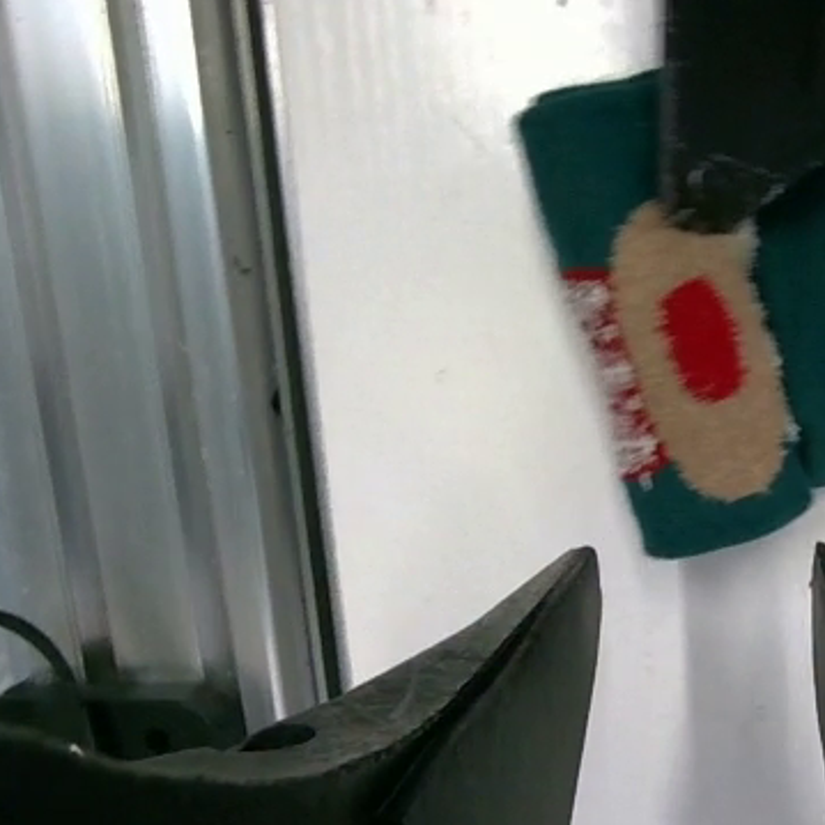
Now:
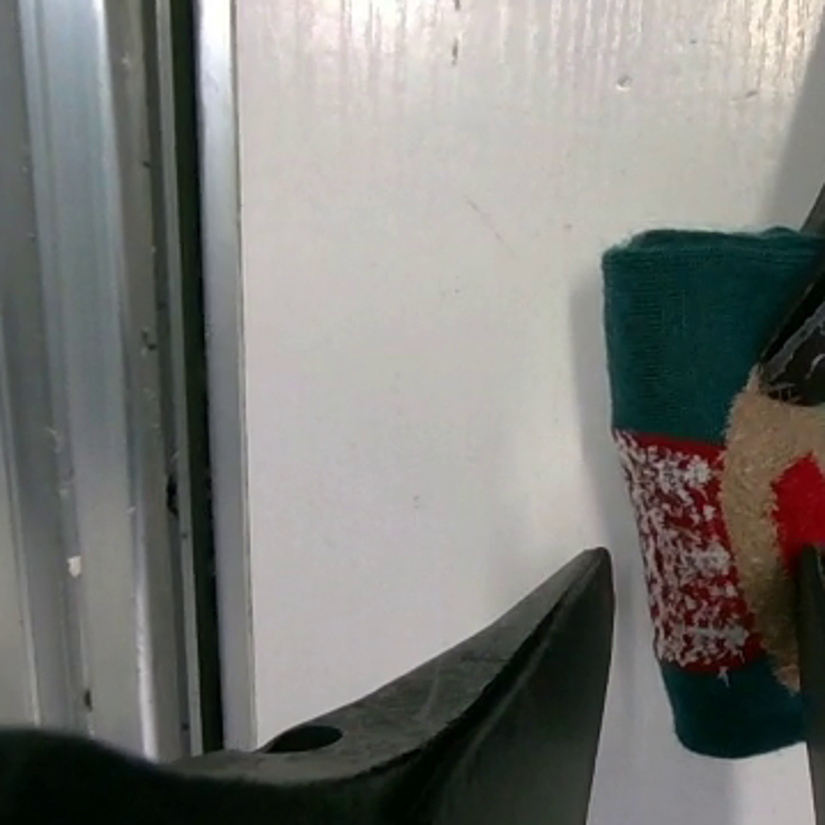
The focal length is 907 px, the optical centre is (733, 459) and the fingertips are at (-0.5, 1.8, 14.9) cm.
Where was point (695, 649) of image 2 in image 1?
[622, 461]
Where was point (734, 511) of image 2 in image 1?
[629, 327]
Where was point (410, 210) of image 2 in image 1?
[412, 133]
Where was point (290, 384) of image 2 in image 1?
[344, 289]
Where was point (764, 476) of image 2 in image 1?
[651, 295]
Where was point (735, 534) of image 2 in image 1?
[633, 348]
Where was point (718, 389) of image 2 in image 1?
[607, 222]
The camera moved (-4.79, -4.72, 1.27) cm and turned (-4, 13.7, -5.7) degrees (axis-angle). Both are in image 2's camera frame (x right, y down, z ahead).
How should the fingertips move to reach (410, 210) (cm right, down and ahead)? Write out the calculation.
In image 1: (412, 133)
Lens distortion: small
Corrected for the turn = (412, 133) rotated by (4, -13.7, 5.7) degrees = (170, -34)
Disparity in y = -34 - 210 = -244 px
Pixels from centre = -34 - 459 = -493 px
Depth = (focal length * move down - pixels from centre * move ahead) / disparity = (907 * (-4.72) - (-493) * 1.27) / (-244) = (-4281.04 - (-626.11)) / (-244) = -3654.93 / (-244) = 15.0 cm
Right of the camera = (x - centre x) * depth / focal length = (410 - 733) * 15.0 / 907 = -5.3 cm
Down from the camera = (y - centre y) * depth / focal length = (210 - 459) * 15.0 / 907 = -4.1 cm
From the fingertips = (right, down, depth) - fingertips = (-5.3, -4.1, 15.0) - (-0.5, 1.8, 14.9) = (-4.8, -5.9, 0.1) cm
If I closed now, would that point be between the fingertips? no
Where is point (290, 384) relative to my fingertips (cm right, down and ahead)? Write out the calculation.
In image 1: (344, 289)
Lens distortion: small
Corrected for the turn = (344, 289) rotated by (4, -13.7, 5.7) degrees = (68, 135)
Disparity in y = 135 - 384 = -249 px
Pixels from centre = 135 - 459 = -324 px
Depth = (focal length * move down - pixels from centre * move ahead) / disparity = (907 * (-4.72) - (-324) * 1.27) / (-249) = (-4281.04 - (-411.48)) / (-249) = -3869.56 / (-249) = 15.5 cm
Right of the camera = (x - centre x) * depth / focal length = (290 - 733) * 15.5 / 907 = -7.6 cm
Down from the camera = (y - centre y) * depth / focal length = (384 - 459) * 15.5 / 907 = -1.3 cm
From the fingertips = (right, down, depth) - fingertips = (-7.6, -1.3, 15.5) - (-0.5, 1.8, 14.9) = (-7.1, -3.1, 0.6) cm
If I closed now, would that point be between the fingertips? no
